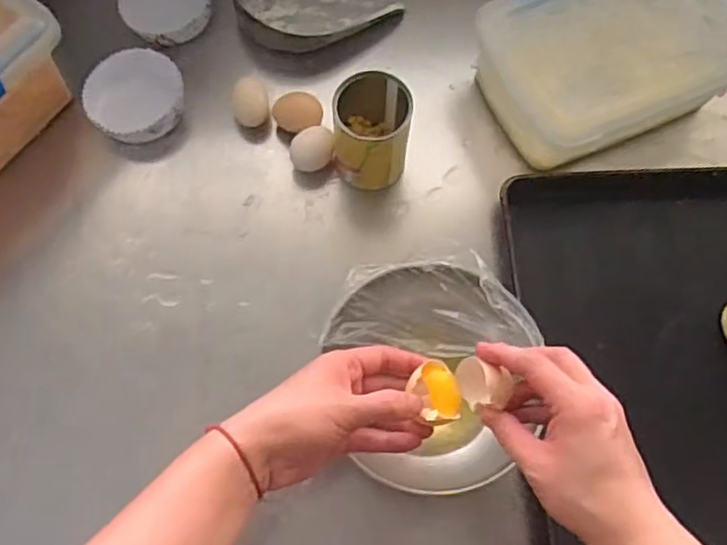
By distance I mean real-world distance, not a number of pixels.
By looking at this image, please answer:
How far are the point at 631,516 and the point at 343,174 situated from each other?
1.422ft

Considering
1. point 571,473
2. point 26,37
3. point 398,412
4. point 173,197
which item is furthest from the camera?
point 173,197

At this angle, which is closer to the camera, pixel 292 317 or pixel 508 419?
pixel 508 419

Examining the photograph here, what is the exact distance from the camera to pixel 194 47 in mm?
732

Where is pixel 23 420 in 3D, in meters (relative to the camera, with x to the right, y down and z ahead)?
(-0.311, 0.136, 0.599)

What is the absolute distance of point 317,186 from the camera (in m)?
0.685

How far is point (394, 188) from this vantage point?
2.257 feet

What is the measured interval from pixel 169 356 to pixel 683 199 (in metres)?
0.567

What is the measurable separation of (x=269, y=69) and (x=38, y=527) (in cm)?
51.9

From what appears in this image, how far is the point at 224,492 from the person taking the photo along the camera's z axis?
384 millimetres

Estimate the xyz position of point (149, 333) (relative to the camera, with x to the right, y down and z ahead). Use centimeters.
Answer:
(-20.5, 5.9, 62.6)

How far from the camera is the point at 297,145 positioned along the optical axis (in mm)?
667

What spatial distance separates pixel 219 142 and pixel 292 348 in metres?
0.241

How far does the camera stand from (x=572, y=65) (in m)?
0.639

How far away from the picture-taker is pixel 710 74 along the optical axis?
648 millimetres

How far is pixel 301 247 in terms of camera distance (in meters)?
0.664

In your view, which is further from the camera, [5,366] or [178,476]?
[5,366]

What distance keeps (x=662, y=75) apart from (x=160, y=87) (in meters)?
0.504

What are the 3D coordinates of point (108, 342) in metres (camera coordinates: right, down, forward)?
(-0.242, 0.066, 0.620)

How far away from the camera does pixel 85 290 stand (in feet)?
2.084

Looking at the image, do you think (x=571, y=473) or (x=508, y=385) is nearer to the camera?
(x=571, y=473)

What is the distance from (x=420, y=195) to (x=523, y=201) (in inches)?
4.56

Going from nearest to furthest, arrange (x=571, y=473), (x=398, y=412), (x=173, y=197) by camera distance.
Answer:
(x=571, y=473) < (x=398, y=412) < (x=173, y=197)
